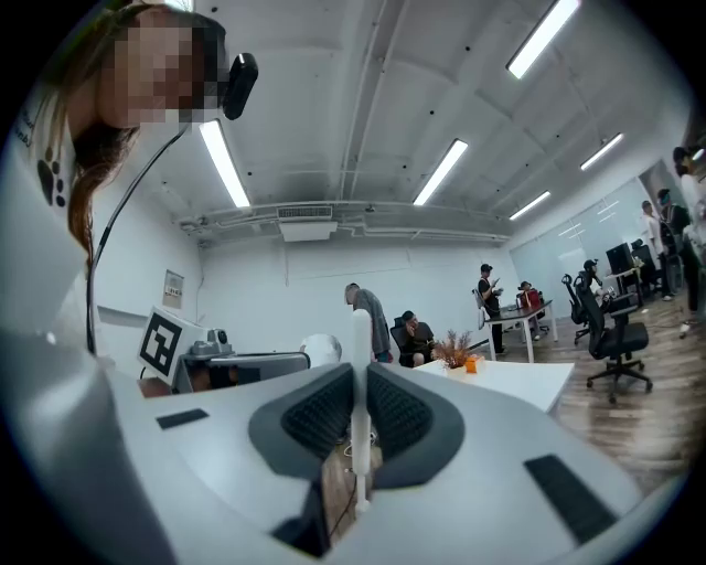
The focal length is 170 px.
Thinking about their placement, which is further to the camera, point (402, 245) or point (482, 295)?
point (402, 245)

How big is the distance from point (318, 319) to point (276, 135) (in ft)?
9.69

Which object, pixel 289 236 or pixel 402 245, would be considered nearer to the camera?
pixel 289 236

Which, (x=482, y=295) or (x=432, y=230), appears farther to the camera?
(x=432, y=230)

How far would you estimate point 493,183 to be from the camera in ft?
10.58

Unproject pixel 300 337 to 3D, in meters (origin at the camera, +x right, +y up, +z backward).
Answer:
(-1.010, -1.007, -2.801)

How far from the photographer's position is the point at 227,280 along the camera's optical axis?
2.79m

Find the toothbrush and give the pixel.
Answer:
[355, 365]

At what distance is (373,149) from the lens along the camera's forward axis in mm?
2299

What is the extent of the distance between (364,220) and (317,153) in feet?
5.05

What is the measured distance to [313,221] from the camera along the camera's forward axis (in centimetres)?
269.7

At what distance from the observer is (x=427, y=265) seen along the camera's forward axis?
3761mm

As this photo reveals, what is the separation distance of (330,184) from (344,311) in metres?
2.31

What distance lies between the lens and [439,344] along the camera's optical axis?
2.609 feet

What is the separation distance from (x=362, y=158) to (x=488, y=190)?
363.6 cm

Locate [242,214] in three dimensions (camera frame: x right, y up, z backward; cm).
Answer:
(-211.3, 122.0, -258.0)

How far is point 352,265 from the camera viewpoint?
3368 millimetres

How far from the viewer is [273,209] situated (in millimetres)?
2761
